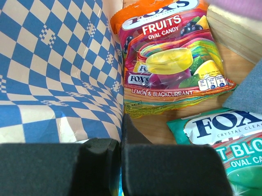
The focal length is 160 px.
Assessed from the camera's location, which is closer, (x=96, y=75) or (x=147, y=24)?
(x=96, y=75)

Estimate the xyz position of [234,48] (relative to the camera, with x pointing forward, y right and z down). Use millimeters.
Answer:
(183, 121, -57)

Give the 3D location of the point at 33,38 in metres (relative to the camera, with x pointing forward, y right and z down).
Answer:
(0.111, -0.068, -0.042)

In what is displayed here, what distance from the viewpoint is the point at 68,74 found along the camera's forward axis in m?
0.137

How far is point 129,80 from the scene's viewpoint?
0.194 meters

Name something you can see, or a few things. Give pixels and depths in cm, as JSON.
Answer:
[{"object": "single paper bag", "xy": [49, 73], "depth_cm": 12.1}, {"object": "green packet", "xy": [221, 139], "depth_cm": 14.7}]

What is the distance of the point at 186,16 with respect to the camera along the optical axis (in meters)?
0.182

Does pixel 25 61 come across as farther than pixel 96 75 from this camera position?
No

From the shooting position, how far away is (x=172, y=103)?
17.8 centimetres

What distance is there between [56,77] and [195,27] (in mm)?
153

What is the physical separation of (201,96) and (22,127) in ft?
0.521

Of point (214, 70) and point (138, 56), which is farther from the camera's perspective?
point (138, 56)

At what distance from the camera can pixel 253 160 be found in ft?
0.428

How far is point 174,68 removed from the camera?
176 mm

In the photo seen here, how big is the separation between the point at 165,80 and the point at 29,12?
5.30 inches

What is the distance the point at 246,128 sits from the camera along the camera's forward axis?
13.9 centimetres

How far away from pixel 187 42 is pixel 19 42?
15.6 centimetres

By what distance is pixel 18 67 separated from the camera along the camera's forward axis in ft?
0.338
